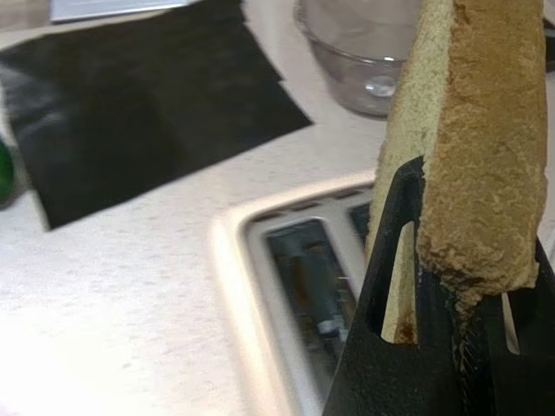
Using depth, how far is pixel column 163, row 147 from pixel column 88, row 98 in metres? Tell me briefly.
=> Close to 0.114 m.
what depth is pixel column 139, row 282 at
I need it in metres. Tell me briefly.
=> Estimated at 0.470 m.
Of pixel column 88, row 98 and pixel column 330, row 343, is the latter farther from the camera?
=> Nope.
how far is it pixel column 17, row 217 to pixel column 330, row 343
I need it in metres. Tell me briefly.
=> About 0.376 m, straight-line.
Say the depth of pixel column 17, row 217. I need it in metres. Tell me briefly.
=> Approximately 0.528 m.
